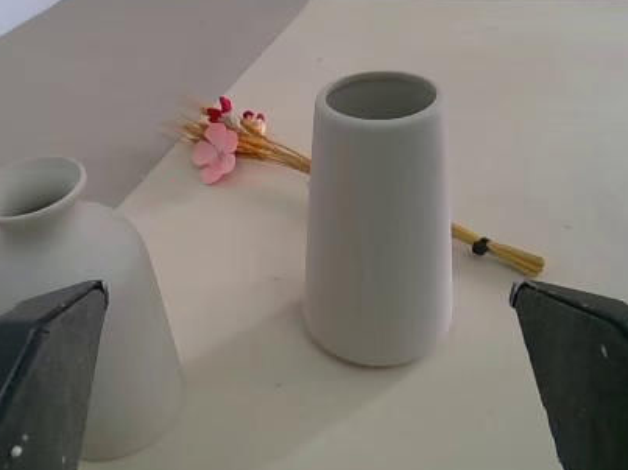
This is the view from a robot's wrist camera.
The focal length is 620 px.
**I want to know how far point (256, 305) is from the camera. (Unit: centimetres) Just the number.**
37.0

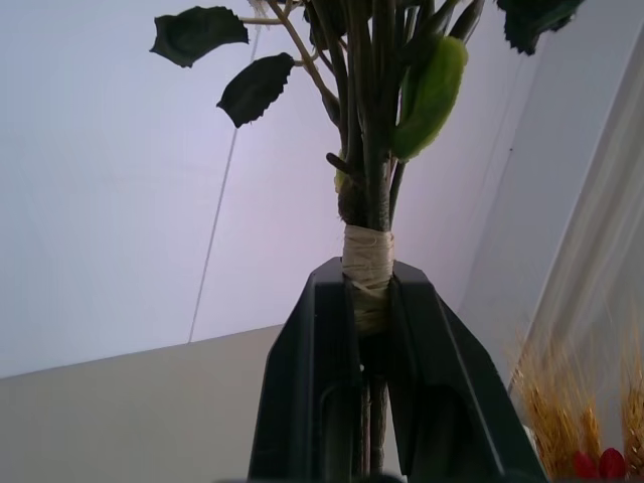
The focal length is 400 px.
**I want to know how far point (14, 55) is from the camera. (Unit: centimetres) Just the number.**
40.5

